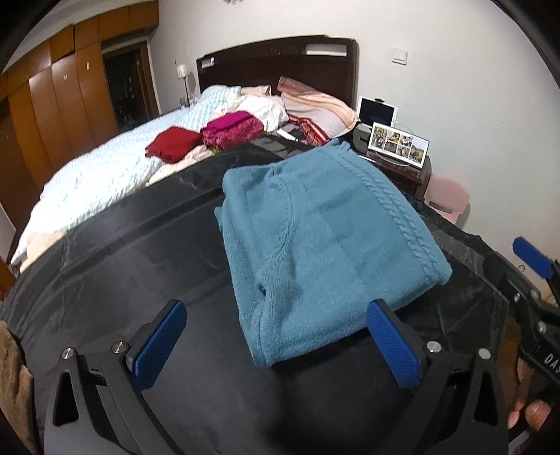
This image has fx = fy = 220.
> Does the folded teal sweater at (322, 241) appear closer to the camera than the black sheet at (122, 265) in this picture?
1: No
2: Yes
2
> Does the spot at (284, 94) appear closer to the camera than the spot at (300, 306) in this picture?
1: Yes
2: No
2
> Does the spot at (280, 218) appear closer to the camera than the spot at (237, 99) in this picture?
1: Yes
2: No
1
> Does the spot at (442, 163) appear closer to the camera than the spot at (408, 398) in this picture?
1: Yes
2: No
2
> What's the depth to the spot at (250, 299)?
1: 37 centimeters
2: 19 centimeters
2
